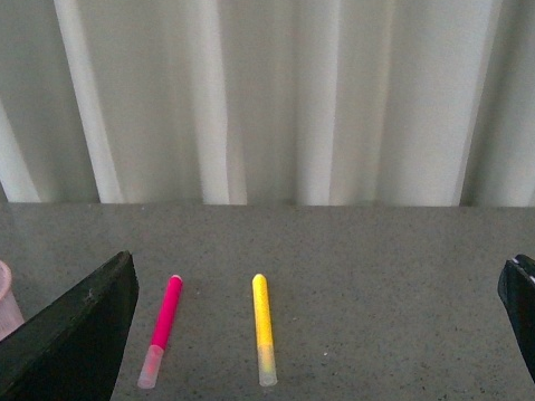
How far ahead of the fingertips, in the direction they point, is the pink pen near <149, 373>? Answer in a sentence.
Projected onto the approach axis, the distance from the fingertips to the pink pen near <149, 373> comes to 0.178 meters.

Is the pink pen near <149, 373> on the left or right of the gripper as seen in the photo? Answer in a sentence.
Relative to the end effector, the pink pen near <149, 373> falls on the left.

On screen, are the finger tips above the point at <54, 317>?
Yes.

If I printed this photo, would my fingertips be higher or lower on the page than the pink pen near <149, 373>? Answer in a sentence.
The fingertips are higher in the photo.

